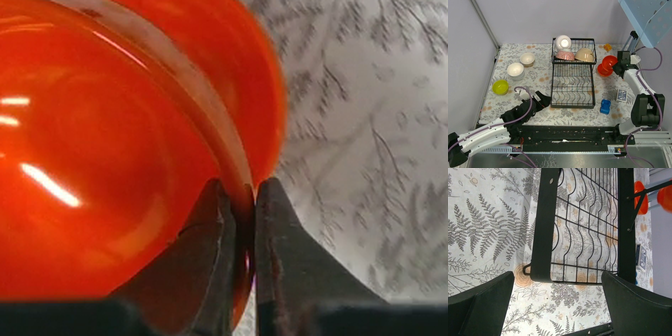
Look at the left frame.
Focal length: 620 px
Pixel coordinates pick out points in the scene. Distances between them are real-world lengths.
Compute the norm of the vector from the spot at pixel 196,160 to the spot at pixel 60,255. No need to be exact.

around 52 millimeters

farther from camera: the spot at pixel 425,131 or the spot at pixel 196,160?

the spot at pixel 425,131

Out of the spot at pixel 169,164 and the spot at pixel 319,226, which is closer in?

the spot at pixel 169,164

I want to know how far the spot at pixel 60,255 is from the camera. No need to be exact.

around 189 millimeters

